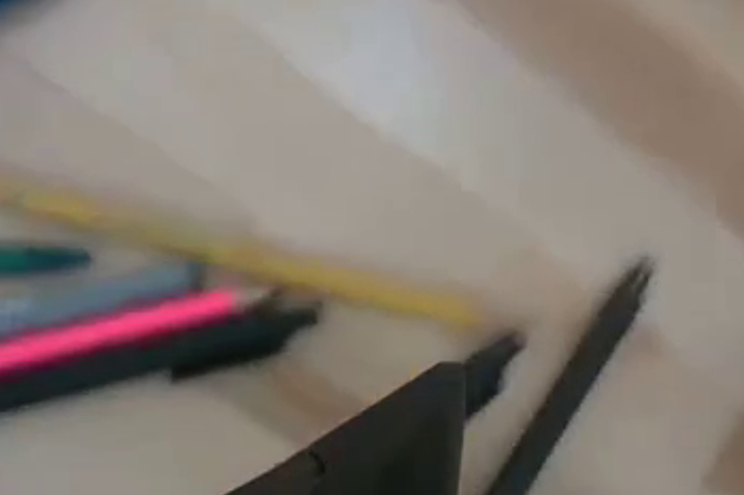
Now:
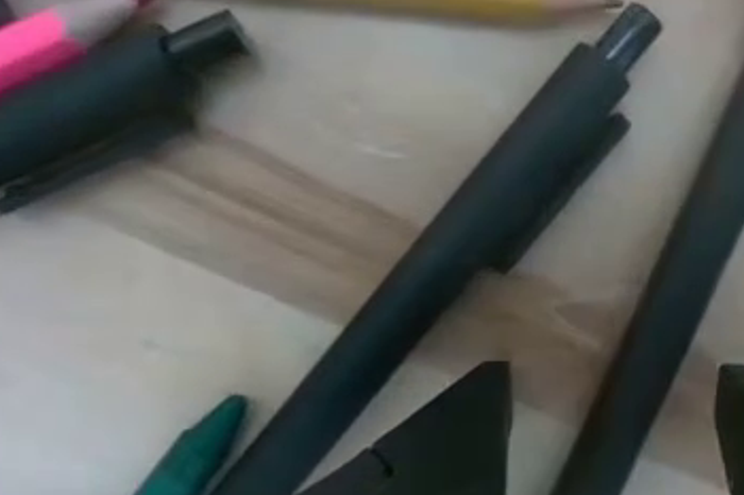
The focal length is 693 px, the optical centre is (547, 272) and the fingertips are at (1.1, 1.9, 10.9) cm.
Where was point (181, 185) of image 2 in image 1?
[268, 379]
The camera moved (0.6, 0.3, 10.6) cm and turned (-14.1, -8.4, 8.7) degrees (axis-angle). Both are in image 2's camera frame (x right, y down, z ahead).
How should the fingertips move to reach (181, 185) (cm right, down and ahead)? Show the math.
In image 1: (268, 379)
Lens distortion: small
Corrected for the turn = (268, 379) rotated by (14.1, 8.4, -8.7) degrees = (389, 238)
Disparity in x = 389 − 181 = 208 px
Pixels from centre = 389 − 547 = -158 px
Depth = (focal length × move right − pixels from centre × move ahead) / disparity = (693 × 0.6 − (-158) × 10.6) / 208 = (415.8 − (-1674.8)) / 208 = 2090.6 / 208 = 10.1 cm
Right of the camera = (x − centre x) × depth / focal length = (181 − 547) × 10.1 / 693 = -5.3 cm
Down from the camera = (y − centre y) × depth / focal length = (185 − 272) × 10.1 / 693 = -1.3 cm
From the fingertips = (right, down, depth) − fingertips = (-5.3, -1.3, 10.1) − (1.1, 1.9, 10.9) = (-6.4, -3.2, -0.8) cm
Would the fingertips close on that exact spot? no
